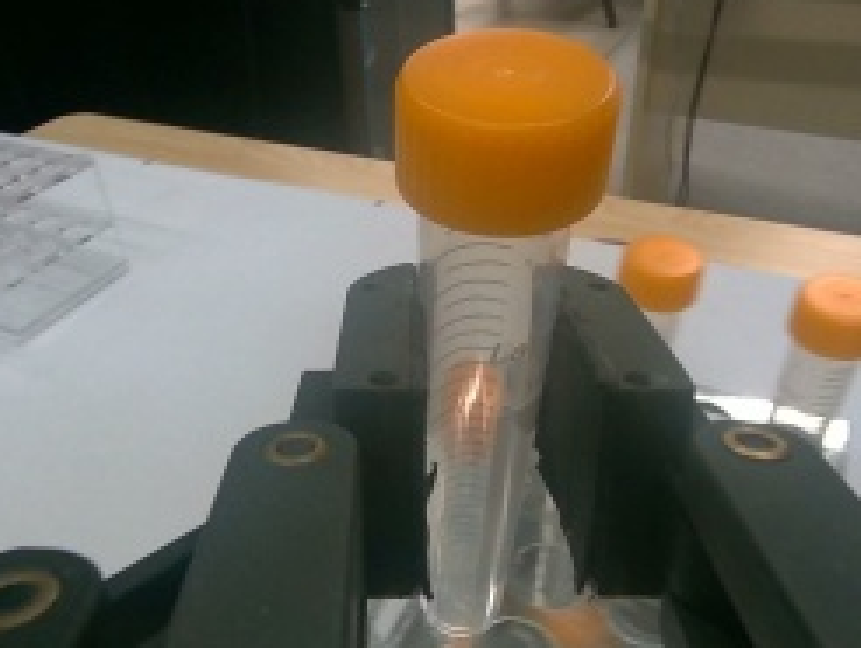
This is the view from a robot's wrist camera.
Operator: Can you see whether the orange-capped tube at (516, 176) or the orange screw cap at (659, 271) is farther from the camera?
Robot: The orange screw cap.
